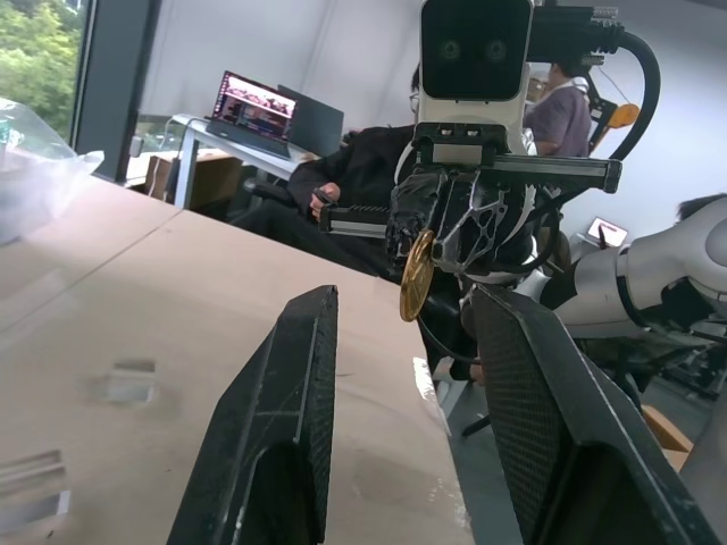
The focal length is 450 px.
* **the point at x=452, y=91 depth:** 18 cm
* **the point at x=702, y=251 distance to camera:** 27 cm
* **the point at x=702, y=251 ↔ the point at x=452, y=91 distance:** 20 cm
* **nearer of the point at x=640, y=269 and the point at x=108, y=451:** The point at x=108, y=451
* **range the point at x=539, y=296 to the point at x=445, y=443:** 15 cm
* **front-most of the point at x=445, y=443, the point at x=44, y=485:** The point at x=44, y=485
